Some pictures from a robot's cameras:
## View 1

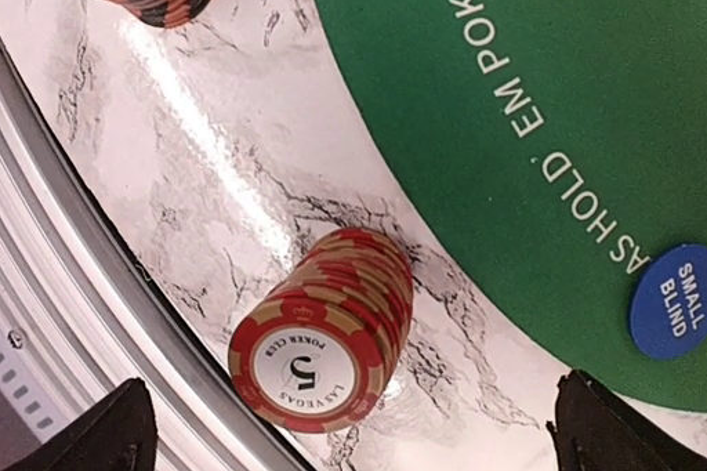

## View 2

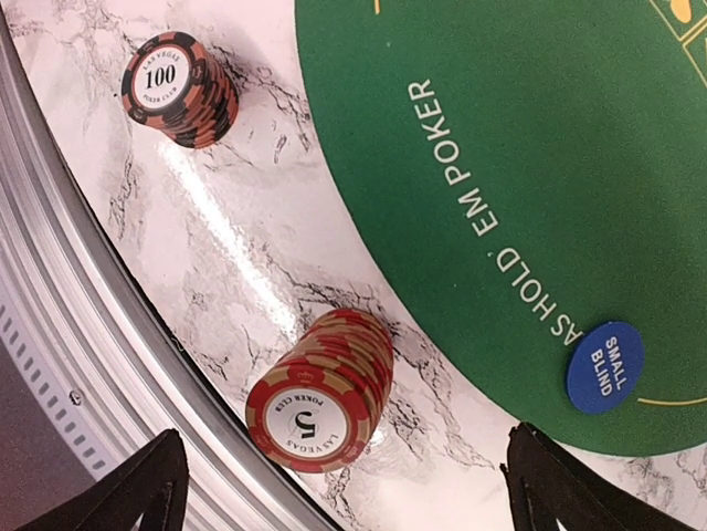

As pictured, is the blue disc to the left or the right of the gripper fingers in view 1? right
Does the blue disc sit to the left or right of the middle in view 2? right
